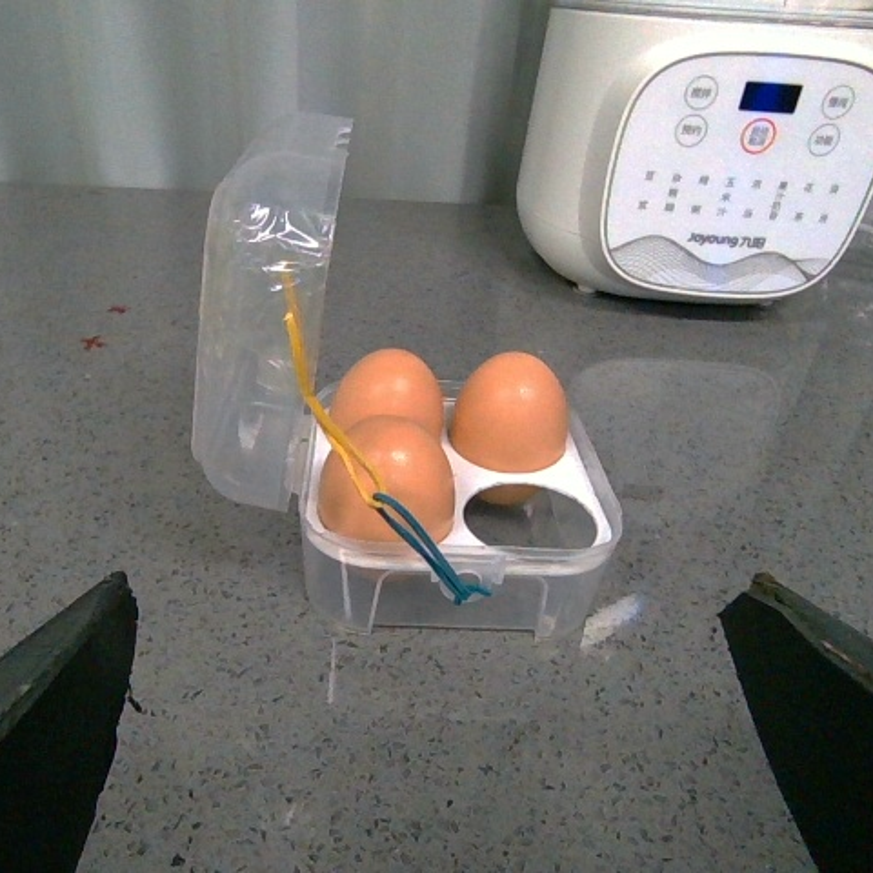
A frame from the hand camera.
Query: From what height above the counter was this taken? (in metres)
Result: 0.174
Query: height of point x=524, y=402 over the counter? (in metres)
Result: 0.056
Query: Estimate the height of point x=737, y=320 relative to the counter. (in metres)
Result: 0.000
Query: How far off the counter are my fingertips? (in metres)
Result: 0.102
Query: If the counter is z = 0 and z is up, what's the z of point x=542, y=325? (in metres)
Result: 0.000
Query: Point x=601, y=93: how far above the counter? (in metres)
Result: 0.128
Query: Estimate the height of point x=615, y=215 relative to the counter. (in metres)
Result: 0.066
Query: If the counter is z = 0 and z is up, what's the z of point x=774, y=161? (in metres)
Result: 0.103
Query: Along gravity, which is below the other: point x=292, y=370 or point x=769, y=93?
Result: point x=292, y=370
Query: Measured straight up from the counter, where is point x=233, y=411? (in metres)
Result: 0.077
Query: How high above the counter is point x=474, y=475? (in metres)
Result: 0.033
